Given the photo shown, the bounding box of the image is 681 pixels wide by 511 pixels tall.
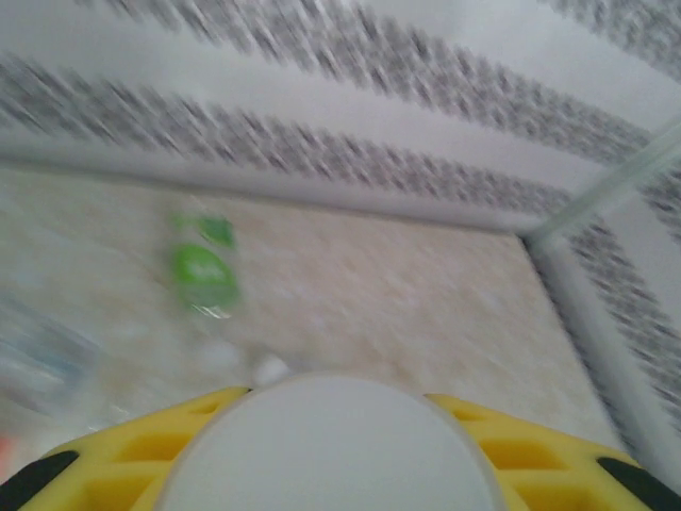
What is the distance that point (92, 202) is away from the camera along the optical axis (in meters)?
0.41

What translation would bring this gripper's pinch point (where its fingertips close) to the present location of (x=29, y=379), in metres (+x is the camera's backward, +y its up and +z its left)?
(-0.213, -0.055, 0.226)

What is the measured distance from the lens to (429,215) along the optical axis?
65.0cm

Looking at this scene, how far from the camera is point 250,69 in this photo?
376 millimetres

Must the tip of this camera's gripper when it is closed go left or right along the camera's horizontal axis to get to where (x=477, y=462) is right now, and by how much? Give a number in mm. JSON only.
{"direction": "right", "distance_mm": 20}

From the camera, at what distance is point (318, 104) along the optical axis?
16.76 inches

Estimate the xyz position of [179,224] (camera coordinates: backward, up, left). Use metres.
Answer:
(-0.378, 0.032, 0.139)

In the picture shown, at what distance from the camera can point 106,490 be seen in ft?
0.19

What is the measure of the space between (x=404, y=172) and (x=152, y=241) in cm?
31.9

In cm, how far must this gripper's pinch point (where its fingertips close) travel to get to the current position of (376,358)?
37.7

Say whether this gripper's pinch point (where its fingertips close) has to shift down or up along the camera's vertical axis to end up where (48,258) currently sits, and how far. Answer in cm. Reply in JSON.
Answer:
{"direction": "up", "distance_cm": 3.5}

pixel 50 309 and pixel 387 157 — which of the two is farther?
pixel 387 157

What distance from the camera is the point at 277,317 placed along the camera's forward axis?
431mm

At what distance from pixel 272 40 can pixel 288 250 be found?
0.22 meters

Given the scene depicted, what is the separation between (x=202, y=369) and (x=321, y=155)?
26.9 cm

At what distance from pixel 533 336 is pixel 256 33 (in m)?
0.53

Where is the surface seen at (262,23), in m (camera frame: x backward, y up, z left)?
(-0.343, 0.194, 0.059)

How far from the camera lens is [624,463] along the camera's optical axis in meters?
0.06

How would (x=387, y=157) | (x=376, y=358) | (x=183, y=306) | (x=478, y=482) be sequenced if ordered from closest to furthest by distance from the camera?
(x=478, y=482)
(x=183, y=306)
(x=376, y=358)
(x=387, y=157)

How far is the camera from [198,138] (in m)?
0.43

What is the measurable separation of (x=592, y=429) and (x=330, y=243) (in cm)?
43.2

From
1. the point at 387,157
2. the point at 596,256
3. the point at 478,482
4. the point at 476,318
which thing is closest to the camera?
the point at 478,482

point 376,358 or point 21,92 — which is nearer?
point 21,92

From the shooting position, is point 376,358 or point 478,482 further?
point 376,358

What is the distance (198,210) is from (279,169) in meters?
0.10

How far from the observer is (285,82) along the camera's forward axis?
1.296 ft

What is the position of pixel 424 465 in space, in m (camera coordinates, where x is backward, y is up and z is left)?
(-0.066, -0.033, -0.014)
